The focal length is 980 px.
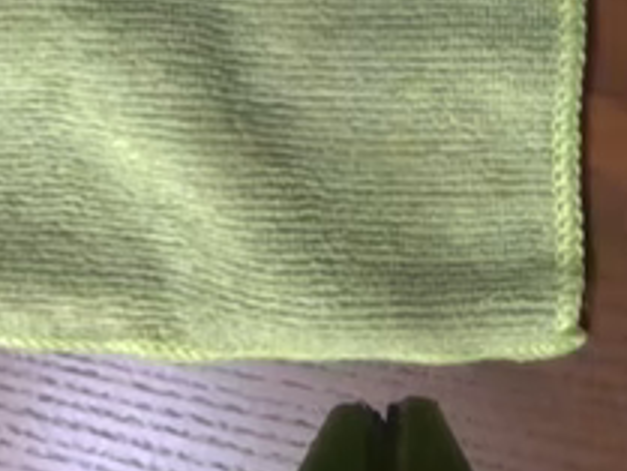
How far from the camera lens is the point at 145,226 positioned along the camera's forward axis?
189mm

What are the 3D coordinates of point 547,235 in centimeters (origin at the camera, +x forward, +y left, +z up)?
(17.5, -4.3, 0.0)

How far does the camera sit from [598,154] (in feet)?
0.567

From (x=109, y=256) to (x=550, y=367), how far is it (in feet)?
0.282

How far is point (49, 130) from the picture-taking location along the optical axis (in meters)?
0.190

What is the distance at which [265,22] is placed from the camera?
18.1 centimetres

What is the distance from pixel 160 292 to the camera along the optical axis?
19.0 cm

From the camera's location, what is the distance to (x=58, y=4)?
18.5cm

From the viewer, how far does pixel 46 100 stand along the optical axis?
18.9cm

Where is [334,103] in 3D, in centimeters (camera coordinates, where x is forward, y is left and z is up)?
(18.0, -0.4, 2.5)

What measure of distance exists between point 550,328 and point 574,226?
0.062 ft

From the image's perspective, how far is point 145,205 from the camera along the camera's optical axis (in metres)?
0.188

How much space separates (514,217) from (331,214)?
34 mm

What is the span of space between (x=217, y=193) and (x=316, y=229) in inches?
0.78

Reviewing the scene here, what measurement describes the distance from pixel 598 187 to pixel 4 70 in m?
0.115

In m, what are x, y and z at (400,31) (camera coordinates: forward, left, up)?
(0.175, -0.016, 0.037)

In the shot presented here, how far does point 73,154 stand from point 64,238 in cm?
1.6

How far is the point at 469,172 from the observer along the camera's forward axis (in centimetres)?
17.6
